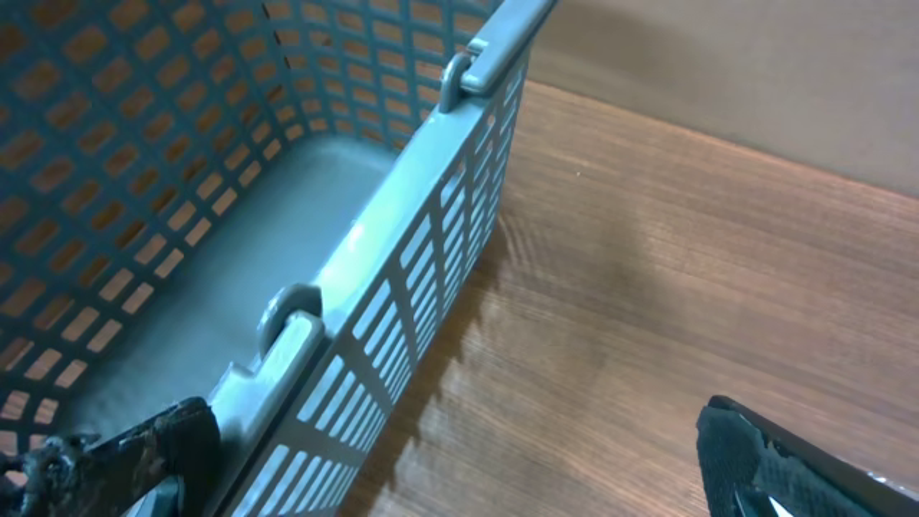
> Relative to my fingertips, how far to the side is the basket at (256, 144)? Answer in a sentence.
The off-center distance of the basket at (256, 144) from the gripper centerline is 19.5 cm left.
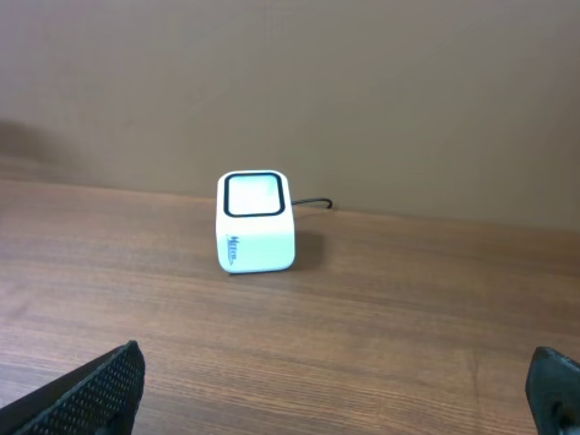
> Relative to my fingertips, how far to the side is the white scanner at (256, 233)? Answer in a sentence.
The off-center distance of the white scanner at (256, 233) from the gripper centerline is 9.2 cm left.
